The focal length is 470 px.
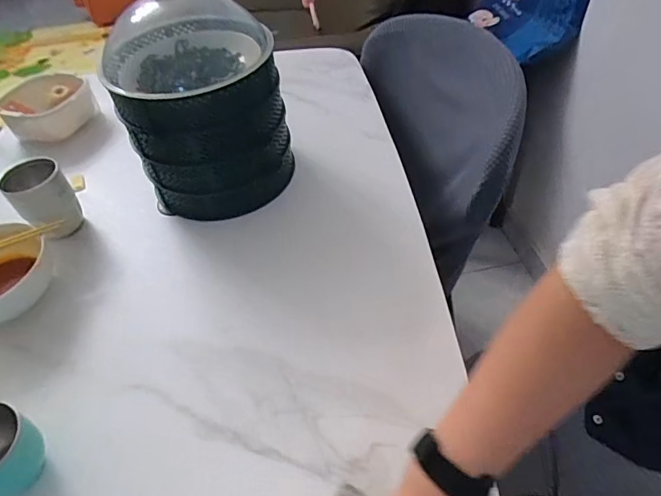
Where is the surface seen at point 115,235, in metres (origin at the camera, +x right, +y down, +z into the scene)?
(-0.326, -0.019, 0.705)

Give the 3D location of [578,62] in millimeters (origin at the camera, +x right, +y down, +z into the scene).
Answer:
(632, -472, 1197)

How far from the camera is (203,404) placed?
1.700 ft

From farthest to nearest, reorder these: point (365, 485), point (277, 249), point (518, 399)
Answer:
point (277, 249) > point (365, 485) > point (518, 399)

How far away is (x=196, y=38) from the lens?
26.87 inches

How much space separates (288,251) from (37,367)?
0.336 m

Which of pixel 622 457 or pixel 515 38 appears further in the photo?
pixel 515 38

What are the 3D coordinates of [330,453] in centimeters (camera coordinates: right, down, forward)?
(-0.1, 20.8, 47.4)

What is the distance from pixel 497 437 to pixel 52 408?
0.470m

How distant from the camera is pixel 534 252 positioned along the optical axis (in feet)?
4.996

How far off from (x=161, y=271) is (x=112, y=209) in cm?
18.1

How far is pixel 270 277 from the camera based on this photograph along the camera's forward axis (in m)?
0.634

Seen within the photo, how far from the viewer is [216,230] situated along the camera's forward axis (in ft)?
2.262

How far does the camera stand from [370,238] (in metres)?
0.686

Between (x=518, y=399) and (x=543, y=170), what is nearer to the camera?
(x=518, y=399)

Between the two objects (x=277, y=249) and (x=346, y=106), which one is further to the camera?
(x=346, y=106)

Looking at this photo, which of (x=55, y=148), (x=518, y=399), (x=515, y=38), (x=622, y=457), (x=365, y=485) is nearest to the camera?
(x=518, y=399)

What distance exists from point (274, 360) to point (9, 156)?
708 millimetres

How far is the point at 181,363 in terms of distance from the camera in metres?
0.552

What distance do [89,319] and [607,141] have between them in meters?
1.418

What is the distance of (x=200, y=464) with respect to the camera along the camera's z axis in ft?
1.618

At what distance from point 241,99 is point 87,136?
48.0cm

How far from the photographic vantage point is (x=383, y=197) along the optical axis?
737 millimetres
